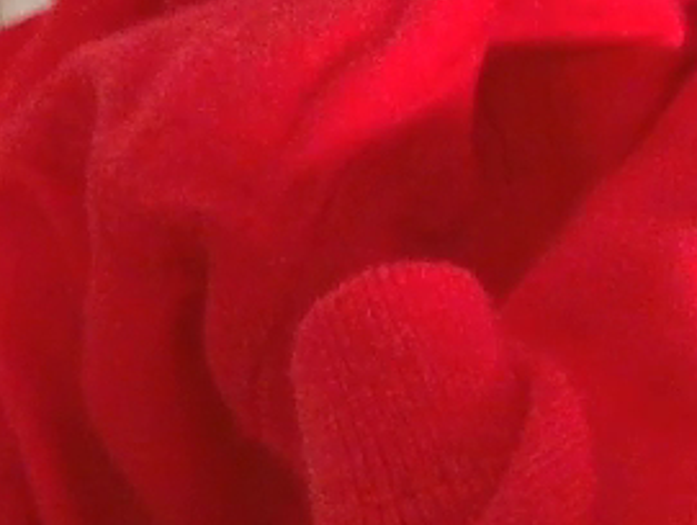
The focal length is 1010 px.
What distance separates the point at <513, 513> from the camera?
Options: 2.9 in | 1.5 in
2.9 in
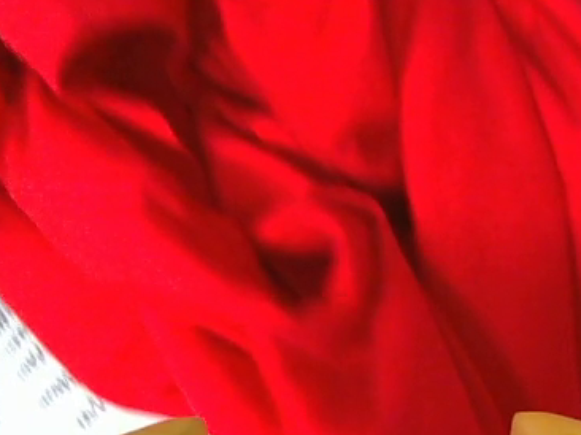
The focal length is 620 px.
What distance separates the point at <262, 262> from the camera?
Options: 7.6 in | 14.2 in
7.6 in
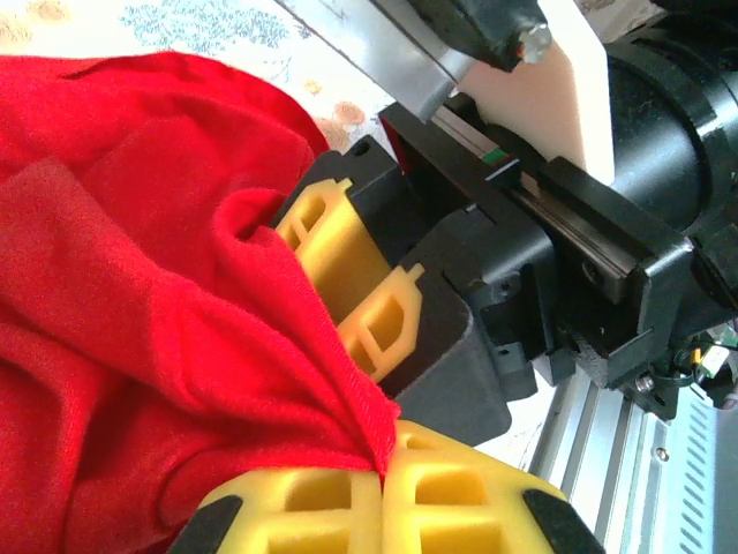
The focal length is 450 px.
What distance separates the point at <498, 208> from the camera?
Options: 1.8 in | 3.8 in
3.8 in
